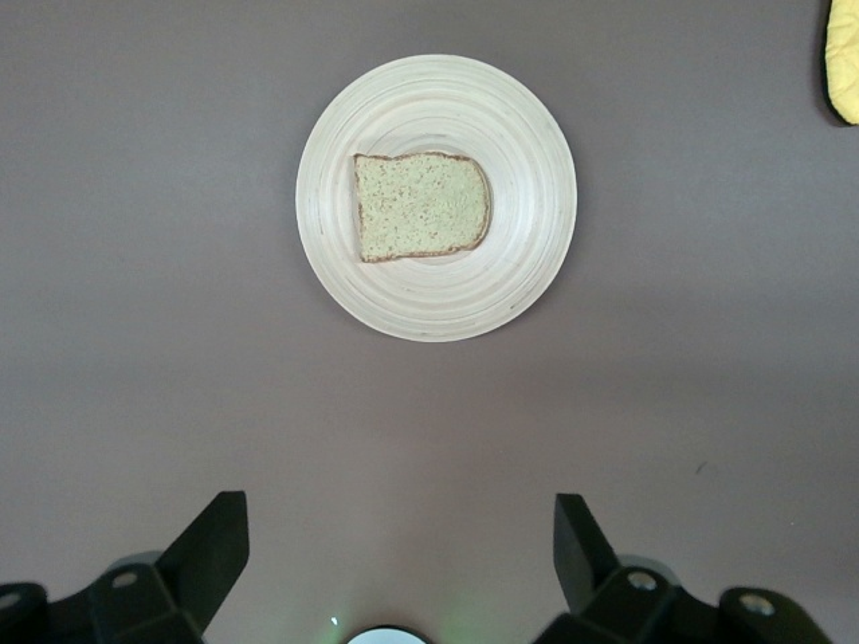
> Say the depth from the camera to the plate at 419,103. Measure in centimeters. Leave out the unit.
56
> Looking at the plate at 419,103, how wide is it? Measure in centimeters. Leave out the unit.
30
